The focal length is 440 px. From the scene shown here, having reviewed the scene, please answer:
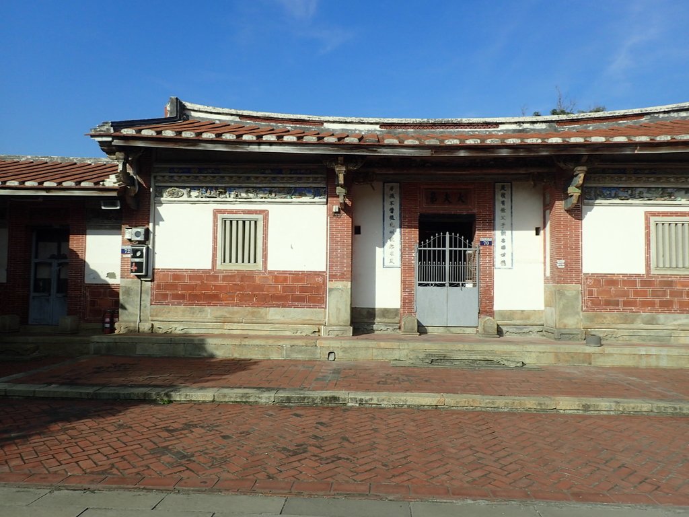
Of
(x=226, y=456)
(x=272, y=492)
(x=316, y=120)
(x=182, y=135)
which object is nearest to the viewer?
(x=272, y=492)

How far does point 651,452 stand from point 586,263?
5.94 meters

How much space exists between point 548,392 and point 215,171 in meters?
8.27

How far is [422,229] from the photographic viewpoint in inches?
480

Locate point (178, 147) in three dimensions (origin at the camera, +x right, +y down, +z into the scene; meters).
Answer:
(-3.52, -2.35, 9.24)

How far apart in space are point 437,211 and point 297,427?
271 inches

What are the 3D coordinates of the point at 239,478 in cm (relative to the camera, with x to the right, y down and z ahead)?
(-99, 207, 410)

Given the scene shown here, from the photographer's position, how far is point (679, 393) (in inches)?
272

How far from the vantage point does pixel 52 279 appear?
11.1 metres

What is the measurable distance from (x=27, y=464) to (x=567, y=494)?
5.20m

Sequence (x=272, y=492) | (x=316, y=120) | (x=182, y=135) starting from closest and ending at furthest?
(x=272, y=492)
(x=182, y=135)
(x=316, y=120)

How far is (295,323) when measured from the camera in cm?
1015

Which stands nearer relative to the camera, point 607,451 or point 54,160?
point 607,451

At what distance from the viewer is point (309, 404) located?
6484 mm

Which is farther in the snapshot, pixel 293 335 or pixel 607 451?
pixel 293 335

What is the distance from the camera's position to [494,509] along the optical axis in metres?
3.60

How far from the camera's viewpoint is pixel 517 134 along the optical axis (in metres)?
11.6

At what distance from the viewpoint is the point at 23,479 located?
405 cm

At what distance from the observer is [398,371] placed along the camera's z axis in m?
8.23

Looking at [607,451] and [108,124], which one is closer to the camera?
[607,451]

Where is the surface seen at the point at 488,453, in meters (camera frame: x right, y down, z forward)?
(1.58, 2.13, 4.77)

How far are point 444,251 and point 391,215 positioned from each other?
1568 mm

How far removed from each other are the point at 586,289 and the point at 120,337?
1048 centimetres
